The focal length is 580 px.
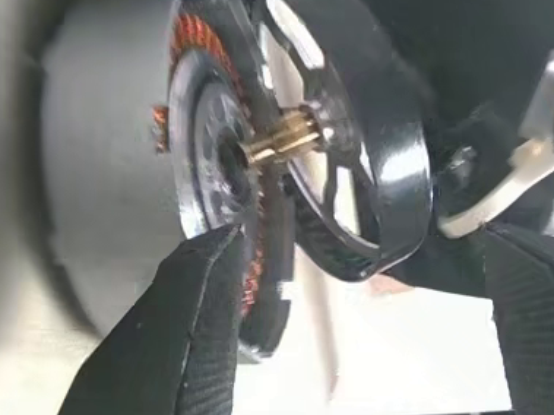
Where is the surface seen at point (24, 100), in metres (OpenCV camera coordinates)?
(-0.046, -0.020, 0.107)

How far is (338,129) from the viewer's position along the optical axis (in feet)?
0.524

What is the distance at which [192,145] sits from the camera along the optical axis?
118mm

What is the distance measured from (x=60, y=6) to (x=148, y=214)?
0.169ft

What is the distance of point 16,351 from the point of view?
0.334 feet

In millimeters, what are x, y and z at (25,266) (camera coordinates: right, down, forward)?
(-45, 10, 105)

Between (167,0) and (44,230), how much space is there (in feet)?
0.164

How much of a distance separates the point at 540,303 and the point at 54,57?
9.5cm

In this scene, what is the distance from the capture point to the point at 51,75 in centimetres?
10.9

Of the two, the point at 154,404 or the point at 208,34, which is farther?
the point at 208,34

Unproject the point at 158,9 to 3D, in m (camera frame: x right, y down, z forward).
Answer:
(-0.023, -0.038, 0.111)

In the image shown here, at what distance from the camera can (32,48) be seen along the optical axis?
0.364 feet

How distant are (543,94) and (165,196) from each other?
24.6cm

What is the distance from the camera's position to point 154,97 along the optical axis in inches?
4.02

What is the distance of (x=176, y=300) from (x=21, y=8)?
0.068 metres

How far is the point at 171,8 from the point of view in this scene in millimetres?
112

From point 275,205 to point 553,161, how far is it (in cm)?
16.2

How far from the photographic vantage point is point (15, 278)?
103 millimetres

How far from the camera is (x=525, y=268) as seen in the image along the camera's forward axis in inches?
3.37
